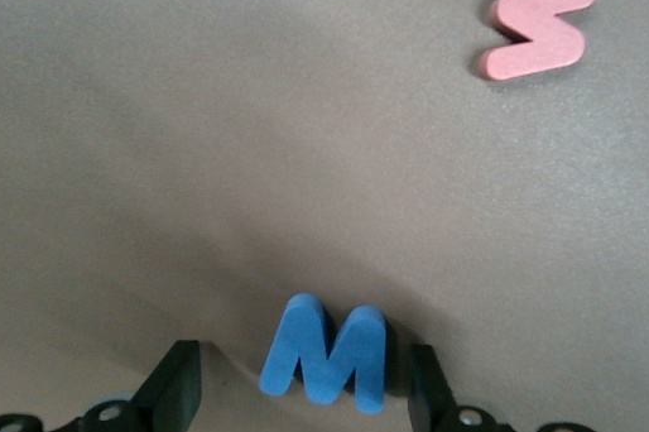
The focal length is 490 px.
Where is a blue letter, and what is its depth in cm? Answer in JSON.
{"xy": [301, 339], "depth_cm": 14.4}
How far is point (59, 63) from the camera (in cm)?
13.6
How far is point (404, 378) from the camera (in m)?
0.152
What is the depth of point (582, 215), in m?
0.139
